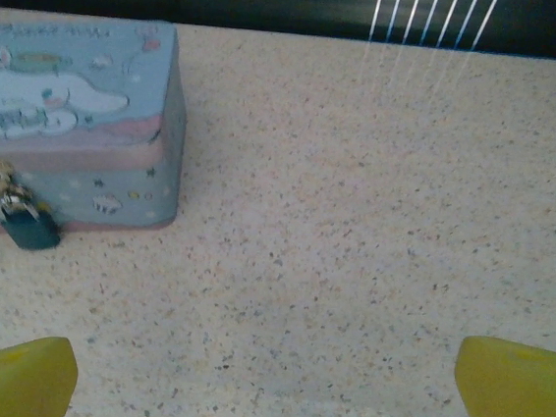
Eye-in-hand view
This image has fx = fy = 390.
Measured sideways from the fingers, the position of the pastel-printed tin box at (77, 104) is 102 millimetres to the left.
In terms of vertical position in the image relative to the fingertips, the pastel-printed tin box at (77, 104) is further up.
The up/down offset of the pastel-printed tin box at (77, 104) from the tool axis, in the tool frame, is 33 millimetres up.
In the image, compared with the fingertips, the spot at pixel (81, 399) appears lower.
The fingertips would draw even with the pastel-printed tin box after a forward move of 147 millimetres.
